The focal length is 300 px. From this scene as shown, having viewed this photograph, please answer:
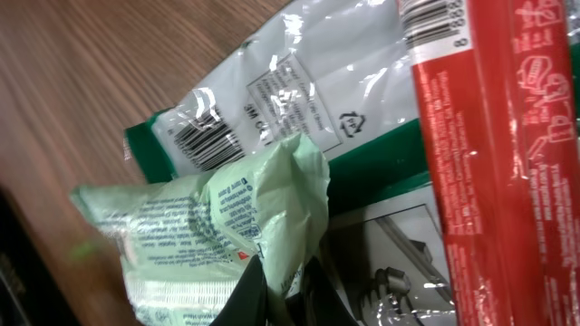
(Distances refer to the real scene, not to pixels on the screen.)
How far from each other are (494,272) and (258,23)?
111mm

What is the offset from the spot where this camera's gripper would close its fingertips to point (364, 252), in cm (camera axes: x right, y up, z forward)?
(2.8, 0.3, 0.9)

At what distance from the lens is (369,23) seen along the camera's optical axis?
89 mm

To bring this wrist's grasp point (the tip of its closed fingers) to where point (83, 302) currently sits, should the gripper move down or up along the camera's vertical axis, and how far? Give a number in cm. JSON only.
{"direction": "down", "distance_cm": 8.1}

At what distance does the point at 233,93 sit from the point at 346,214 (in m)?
0.066

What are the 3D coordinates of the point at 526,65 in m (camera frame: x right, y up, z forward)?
(0.057, 0.023, 0.069)

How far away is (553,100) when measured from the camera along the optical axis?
0.069 metres

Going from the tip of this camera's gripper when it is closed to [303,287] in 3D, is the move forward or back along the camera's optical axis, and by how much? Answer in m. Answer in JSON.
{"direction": "back", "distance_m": 0.020}

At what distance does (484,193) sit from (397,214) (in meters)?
0.028

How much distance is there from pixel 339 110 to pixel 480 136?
0.141 feet

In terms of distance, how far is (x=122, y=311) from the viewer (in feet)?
0.684

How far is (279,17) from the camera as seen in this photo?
0.345 ft

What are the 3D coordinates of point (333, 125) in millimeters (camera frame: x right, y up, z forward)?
(16, 13, 103)

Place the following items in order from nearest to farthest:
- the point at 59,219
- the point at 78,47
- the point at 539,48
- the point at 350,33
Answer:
the point at 539,48 < the point at 350,33 < the point at 78,47 < the point at 59,219

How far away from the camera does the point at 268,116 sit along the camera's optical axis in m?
0.114

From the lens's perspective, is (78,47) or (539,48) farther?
(78,47)

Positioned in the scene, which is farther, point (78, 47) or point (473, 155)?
point (78, 47)

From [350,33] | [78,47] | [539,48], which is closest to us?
[539,48]

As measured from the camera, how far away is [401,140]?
94 mm

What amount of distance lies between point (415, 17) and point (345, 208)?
63 mm

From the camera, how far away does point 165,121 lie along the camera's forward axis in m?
0.144

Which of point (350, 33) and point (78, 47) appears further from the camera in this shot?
point (78, 47)

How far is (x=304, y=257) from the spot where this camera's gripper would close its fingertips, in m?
0.014

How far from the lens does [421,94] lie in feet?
0.259

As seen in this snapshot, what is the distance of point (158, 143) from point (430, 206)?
0.421 feet

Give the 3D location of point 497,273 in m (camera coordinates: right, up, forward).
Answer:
(0.053, -0.028, 0.074)

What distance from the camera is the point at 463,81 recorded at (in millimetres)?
73
